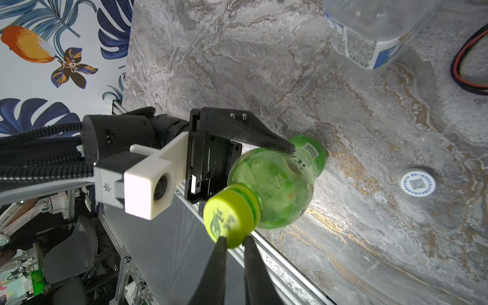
Prompt: Does nudging the green bottle seen at x=265, y=199 toward the left edge of the picture mean closing in on the white cap seen at x=415, y=180 sideways?
Response: no

Prompt: If the yellow cap seen at x=232, y=209 were shoved straight toward the white cap seen at x=415, y=180, which way would it slide in the camera's view, right or left?
Response: right

